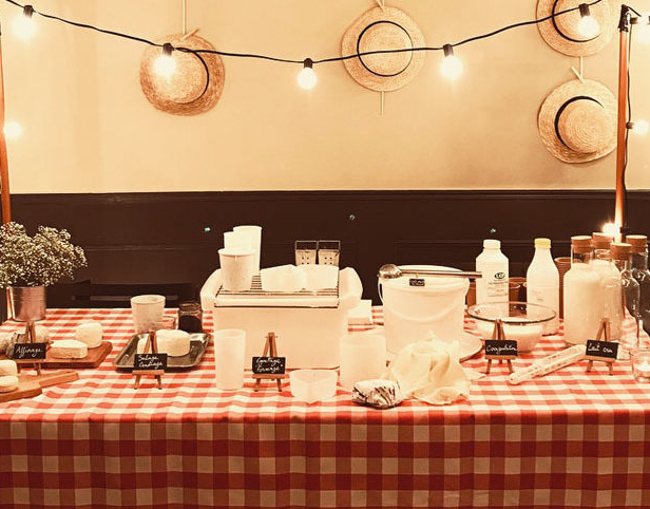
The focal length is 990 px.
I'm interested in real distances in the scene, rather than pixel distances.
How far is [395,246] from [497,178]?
20.4 inches

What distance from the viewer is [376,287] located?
4208 millimetres

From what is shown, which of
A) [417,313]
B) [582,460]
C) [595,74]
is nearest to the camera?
[582,460]

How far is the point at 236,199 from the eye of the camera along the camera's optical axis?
416 cm

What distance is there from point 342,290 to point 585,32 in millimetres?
1710

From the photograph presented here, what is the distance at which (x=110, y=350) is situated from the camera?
240 centimetres

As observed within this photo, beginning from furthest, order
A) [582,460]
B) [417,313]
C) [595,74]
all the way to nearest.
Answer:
[595,74] → [417,313] → [582,460]

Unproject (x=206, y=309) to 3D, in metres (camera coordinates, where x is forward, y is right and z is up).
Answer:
(2.48, -0.30, -0.14)

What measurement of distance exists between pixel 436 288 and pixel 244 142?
6.84ft

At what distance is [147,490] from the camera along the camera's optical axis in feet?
6.30

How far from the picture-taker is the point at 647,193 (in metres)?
4.12

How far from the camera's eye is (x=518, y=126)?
13.6 feet

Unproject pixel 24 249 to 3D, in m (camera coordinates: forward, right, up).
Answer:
(2.41, -0.73, 0.01)

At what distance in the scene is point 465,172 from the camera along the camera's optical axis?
418 cm

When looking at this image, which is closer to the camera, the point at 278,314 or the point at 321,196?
the point at 278,314

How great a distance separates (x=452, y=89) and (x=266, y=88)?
0.78m

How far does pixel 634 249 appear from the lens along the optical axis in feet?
7.63

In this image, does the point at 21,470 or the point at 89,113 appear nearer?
the point at 21,470

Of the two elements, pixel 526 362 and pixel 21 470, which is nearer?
pixel 21 470

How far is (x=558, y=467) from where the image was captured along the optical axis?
1913mm

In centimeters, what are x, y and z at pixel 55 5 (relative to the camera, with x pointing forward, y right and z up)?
(407, -111, 102)

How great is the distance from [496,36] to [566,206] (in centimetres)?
76

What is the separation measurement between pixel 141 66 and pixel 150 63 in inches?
1.9
